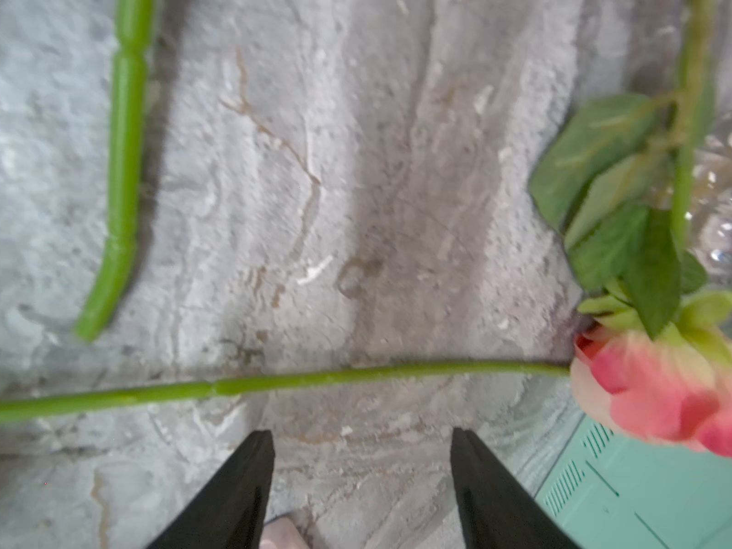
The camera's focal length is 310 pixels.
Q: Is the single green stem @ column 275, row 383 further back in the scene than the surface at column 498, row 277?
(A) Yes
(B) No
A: B
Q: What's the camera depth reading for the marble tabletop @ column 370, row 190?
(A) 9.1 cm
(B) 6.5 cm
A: A
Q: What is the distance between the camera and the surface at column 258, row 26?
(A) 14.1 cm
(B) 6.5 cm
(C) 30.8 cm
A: B
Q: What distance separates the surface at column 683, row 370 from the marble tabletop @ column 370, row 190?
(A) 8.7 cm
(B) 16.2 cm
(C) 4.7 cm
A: B
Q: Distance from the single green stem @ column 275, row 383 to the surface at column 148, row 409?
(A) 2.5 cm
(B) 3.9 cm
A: B
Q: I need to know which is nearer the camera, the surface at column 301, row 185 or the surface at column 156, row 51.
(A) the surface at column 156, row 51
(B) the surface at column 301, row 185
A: A
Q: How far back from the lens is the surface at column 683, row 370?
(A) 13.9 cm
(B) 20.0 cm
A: A
